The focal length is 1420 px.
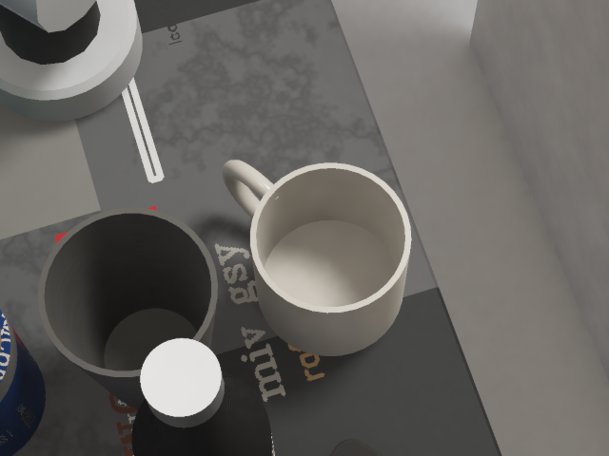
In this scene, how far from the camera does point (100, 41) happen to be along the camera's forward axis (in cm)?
80.1

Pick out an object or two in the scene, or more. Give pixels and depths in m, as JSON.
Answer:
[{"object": "mug", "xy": [324, 254], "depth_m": 0.785}, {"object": "cup", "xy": [127, 294], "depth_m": 0.753}]

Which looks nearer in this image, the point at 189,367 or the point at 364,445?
the point at 189,367

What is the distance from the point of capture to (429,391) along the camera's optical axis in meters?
0.759

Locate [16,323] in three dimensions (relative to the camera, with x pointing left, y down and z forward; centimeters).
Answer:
(15.7, 5.2, 77.7)

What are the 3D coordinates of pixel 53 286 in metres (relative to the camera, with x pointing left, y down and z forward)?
(0.120, 0.028, 0.679)

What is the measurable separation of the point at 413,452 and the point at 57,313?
0.664 feet

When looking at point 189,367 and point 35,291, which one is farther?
point 35,291

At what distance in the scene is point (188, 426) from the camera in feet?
1.751

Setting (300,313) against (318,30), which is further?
(318,30)

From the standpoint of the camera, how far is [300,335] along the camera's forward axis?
29.27 inches

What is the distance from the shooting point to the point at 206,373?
526 mm

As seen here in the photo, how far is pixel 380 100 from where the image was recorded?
168.9 centimetres

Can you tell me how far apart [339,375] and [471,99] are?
970 millimetres

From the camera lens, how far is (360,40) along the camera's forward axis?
1.719m

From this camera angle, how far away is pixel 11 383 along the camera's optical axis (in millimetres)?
681

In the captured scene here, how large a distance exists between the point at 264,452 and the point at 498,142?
1107mm

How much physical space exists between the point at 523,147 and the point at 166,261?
3.142ft
